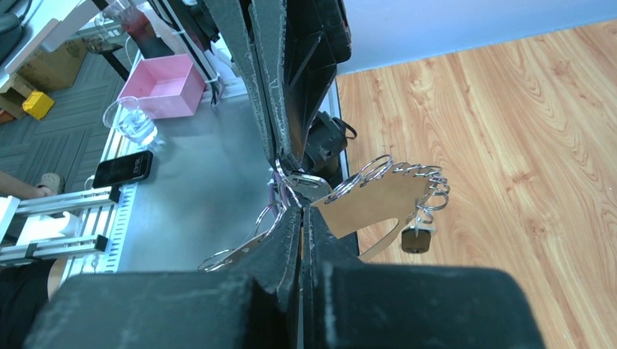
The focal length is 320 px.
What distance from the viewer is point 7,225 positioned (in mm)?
696

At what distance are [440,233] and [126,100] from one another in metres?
0.719

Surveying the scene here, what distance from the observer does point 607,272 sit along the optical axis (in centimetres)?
45.1

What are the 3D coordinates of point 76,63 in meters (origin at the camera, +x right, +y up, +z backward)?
(-1.909, 0.916, -2.591)

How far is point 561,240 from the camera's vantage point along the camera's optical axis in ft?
1.582

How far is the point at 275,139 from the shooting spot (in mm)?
149

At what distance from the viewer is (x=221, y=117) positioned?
0.763 meters

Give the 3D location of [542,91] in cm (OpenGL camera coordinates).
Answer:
(44.3, 15.8, -61.3)

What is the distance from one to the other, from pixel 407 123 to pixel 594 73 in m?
0.352

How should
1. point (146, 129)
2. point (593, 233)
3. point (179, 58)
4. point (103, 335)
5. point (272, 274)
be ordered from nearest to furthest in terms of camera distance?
point (103, 335) → point (272, 274) → point (593, 233) → point (146, 129) → point (179, 58)

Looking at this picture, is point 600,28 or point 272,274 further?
point 600,28

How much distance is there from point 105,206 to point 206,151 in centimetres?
25.4

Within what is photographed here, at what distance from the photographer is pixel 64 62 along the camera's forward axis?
2474 millimetres

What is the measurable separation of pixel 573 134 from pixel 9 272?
1.198m

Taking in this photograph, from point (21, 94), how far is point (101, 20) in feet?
6.247

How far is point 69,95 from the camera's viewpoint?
243.7 centimetres

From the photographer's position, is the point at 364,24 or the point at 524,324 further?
the point at 364,24

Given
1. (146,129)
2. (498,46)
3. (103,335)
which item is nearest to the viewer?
(103,335)

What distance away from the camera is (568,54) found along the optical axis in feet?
2.102

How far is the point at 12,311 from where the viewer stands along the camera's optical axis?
2.244 feet

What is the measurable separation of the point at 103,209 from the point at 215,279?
31.66 inches

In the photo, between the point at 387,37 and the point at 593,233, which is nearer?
the point at 593,233

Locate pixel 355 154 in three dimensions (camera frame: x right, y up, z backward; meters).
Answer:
(0.092, 0.040, -0.635)
